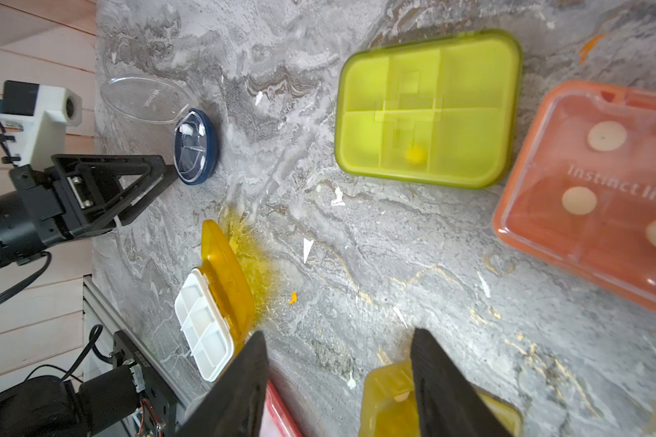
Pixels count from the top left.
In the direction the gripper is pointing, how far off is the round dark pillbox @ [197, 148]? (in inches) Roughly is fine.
~8in
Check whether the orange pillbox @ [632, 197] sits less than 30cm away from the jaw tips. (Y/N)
Y
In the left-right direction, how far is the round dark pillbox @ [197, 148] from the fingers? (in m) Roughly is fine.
0.15m left
